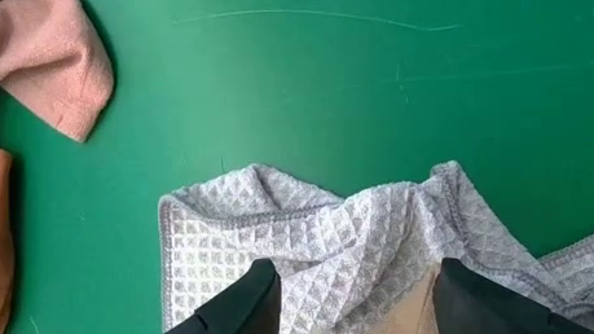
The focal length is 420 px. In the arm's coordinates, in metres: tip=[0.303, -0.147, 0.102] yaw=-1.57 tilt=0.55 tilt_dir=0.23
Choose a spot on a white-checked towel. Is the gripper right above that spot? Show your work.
White-checked towel: at (326, 242)
Going straight down, the gripper lands at: (363, 284)
Offset right in the picture ≈ -0.015 m
Offset up in the picture ≈ 0.017 m
Picture right, in the arm's axes = (cos(yaw), sin(yaw)) = (cos(-1.57), sin(-1.57)) = (0.001, -1.000)
Picture up, in the arm's axes = (-sin(yaw), cos(yaw)) = (1.000, 0.001)
Move = offset right · picture right + offset up · picture up = -0.015 · (0.001, -1.000) + 0.017 · (1.000, 0.001) = (0.017, 0.015) m
Goal = tip + move = (0.303, -0.147) + (0.017, 0.015) = (0.320, -0.132) m
Distance to move = √(0.017² + 0.015²) = 0.023 m
Lined up (within 0.02 m)? 0.023 ≥ 0.02, so no
